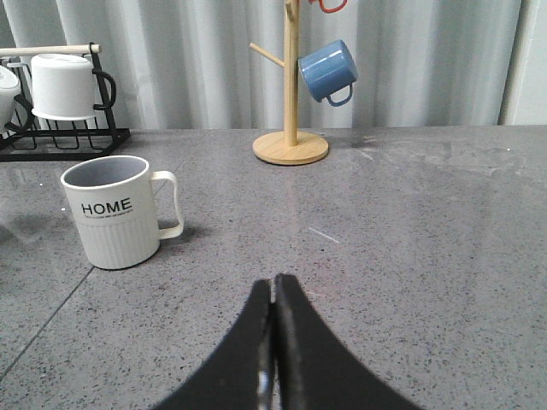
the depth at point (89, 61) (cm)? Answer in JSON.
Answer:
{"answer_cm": 68.5}
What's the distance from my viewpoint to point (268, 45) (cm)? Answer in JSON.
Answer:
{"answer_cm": 76.6}
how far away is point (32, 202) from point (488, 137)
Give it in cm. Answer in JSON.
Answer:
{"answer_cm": 71.3}
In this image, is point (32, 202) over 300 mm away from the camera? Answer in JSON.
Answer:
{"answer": true}
